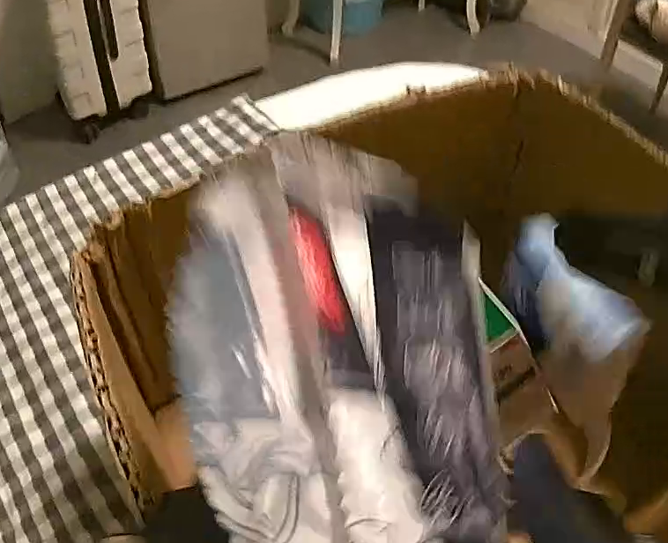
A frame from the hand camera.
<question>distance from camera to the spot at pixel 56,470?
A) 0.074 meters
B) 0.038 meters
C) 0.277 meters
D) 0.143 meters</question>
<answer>C)</answer>
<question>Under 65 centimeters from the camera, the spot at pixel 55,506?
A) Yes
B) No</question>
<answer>A)</answer>
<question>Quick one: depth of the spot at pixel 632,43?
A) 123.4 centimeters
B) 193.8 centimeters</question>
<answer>A)</answer>
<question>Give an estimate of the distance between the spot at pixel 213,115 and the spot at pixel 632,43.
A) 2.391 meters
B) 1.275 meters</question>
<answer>B)</answer>
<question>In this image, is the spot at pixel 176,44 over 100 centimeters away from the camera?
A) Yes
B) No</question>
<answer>A)</answer>
